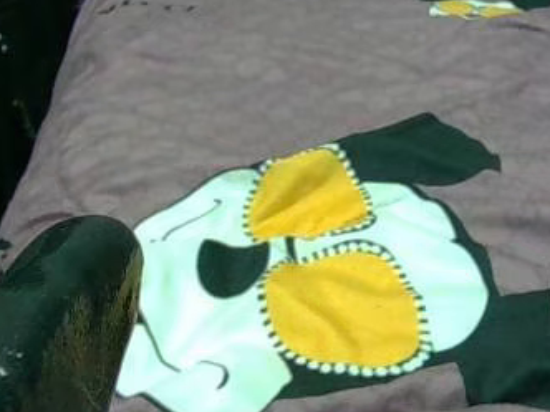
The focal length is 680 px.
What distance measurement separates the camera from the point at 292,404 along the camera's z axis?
0.237 m

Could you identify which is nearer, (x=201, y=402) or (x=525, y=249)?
(x=201, y=402)

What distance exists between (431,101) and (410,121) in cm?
4.4

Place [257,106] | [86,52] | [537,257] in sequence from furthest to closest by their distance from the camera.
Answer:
[86,52]
[257,106]
[537,257]

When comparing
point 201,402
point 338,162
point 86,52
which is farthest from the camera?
point 86,52

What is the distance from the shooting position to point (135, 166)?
1.342 feet

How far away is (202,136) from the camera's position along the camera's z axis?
438mm

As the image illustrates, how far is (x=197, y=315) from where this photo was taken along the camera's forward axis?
0.946 feet

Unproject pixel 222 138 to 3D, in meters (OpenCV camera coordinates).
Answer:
(-0.033, -0.043, 0.436)

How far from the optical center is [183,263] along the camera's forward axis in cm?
32.0

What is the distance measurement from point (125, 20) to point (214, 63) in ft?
0.487

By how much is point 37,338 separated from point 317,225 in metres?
0.274

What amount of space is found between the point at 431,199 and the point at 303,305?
10.3 centimetres

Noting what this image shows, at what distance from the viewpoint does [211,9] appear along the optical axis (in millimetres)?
651

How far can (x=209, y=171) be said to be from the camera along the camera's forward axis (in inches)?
15.43

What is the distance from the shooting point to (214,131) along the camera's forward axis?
0.443 meters

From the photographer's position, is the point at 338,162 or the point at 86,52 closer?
the point at 338,162

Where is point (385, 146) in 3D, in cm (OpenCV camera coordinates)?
(6.4, -3.5, 39.1)

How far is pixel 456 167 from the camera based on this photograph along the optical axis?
0.372 metres

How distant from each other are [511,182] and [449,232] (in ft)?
0.190

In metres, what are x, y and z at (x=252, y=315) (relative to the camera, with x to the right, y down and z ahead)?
(-0.009, 0.046, 0.285)

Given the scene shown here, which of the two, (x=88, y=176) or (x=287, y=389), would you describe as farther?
(x=88, y=176)

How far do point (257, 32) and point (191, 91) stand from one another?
0.413 ft
